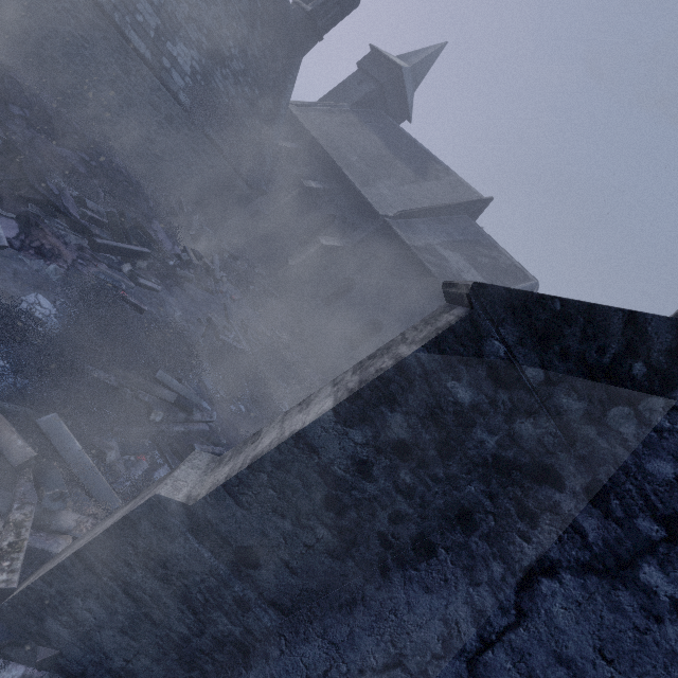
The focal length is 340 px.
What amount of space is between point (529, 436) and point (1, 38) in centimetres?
1390

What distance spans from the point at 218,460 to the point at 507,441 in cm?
224

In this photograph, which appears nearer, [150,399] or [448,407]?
[448,407]

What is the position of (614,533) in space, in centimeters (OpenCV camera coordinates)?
(166, 117, 204)

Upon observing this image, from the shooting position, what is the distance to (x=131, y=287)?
24.7ft

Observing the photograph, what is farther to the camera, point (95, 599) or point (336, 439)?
point (95, 599)

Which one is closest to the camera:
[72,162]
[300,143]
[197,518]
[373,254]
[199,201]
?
[197,518]

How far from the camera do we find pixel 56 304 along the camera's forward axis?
548 cm

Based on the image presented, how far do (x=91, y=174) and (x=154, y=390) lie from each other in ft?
20.8

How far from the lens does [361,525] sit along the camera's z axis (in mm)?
2381

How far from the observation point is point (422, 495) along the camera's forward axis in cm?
231

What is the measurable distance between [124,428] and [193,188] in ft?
40.4

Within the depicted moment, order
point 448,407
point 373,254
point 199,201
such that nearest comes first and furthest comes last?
1. point 448,407
2. point 199,201
3. point 373,254

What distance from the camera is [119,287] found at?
6586 mm

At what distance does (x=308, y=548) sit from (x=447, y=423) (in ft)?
4.42

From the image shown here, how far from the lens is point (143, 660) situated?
263 cm

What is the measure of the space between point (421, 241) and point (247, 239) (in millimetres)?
9851

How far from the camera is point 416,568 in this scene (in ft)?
7.72

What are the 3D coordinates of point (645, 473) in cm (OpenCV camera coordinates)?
(188, 82, 207)

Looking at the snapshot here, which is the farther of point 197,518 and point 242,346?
point 242,346

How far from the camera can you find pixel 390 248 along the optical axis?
56.1ft

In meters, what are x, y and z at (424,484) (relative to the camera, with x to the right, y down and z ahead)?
(0.58, 0.99, 2.30)

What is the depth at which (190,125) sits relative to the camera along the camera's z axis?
12383 mm
